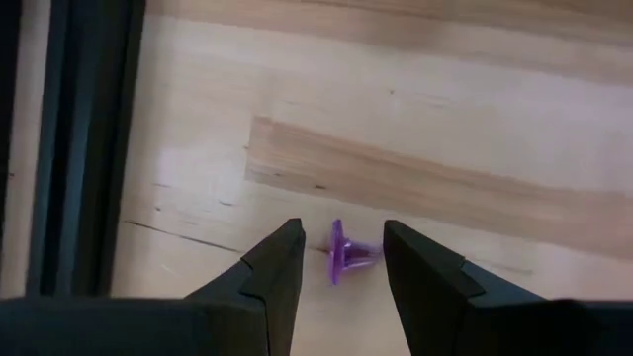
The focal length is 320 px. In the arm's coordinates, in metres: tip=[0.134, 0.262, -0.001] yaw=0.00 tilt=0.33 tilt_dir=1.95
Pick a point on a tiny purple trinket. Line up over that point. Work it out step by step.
Tiny purple trinket: at (352, 255)
Where the gripper would land: (349, 231)
Gap right in the picture ≈ 0.001 m
Gap up in the picture ≈ -0.009 m
Picture right, in the arm's axes = (cos(yaw), sin(yaw)) = (cos(0.00), sin(0.00)) = (1.000, 0.000)
Picture up, in the arm's axes = (-sin(yaw), cos(yaw)) = (0.000, 1.000)
Move = gap right · picture right + gap up · picture up = 0.001 · (1.000, 0.000) + (-0.009) · (0.000, 1.000) = (0.001, -0.009) m
Goal = tip + move = (0.134, 0.262) + (0.001, -0.009) = (0.135, 0.253) m
Length of the move = √(0.001² + (-0.009)²) = 0.009 m
Already lined up (within 0.02 m)? 0.009 < 0.02, so yes
